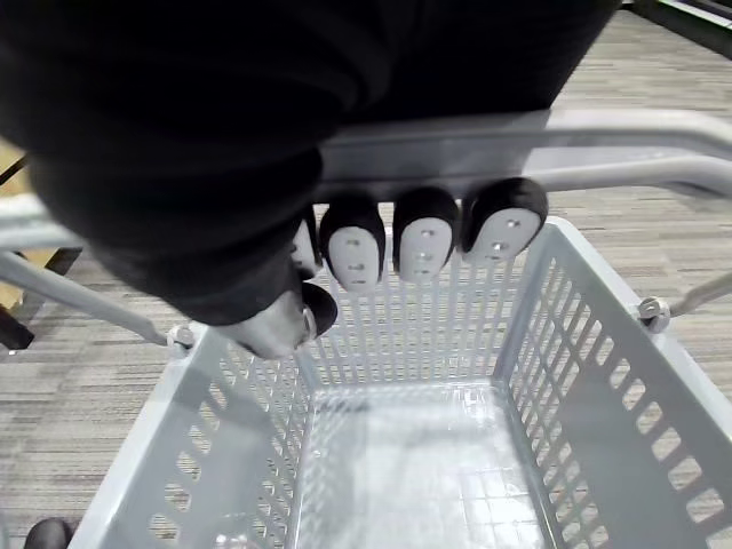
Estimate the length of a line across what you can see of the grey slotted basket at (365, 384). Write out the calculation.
Real size ≈ 25.8 cm
Edges: (159, 384), (710, 384)
Size in the image = 710 - 159 = 551 px
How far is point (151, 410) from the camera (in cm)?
16.6
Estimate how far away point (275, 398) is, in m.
0.315
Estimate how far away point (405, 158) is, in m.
0.071
